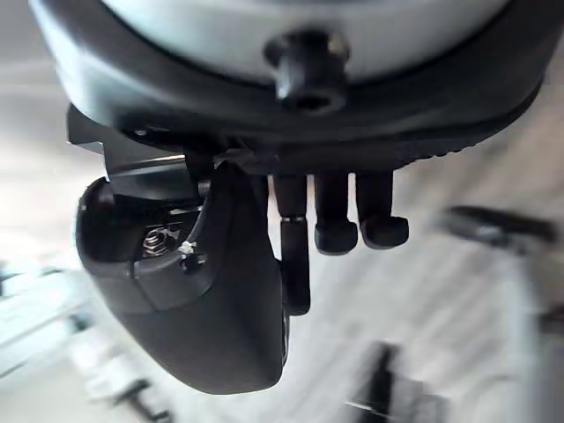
sensor-to-spot at pixel (507, 115) distance: 0.062 m
sensor-to-spot at pixel (467, 134) distance: 0.066 m
sensor-to-spot at pixel (200, 212) distance: 0.061 m
sensor-to-spot at pixel (243, 179) distance: 0.072 m
sensor-to-spot at pixel (252, 198) distance: 0.073 m
sensor-to-spot at pixel (461, 255) distance: 0.622 m
the spot at pixel (432, 249) depth value: 0.657 m
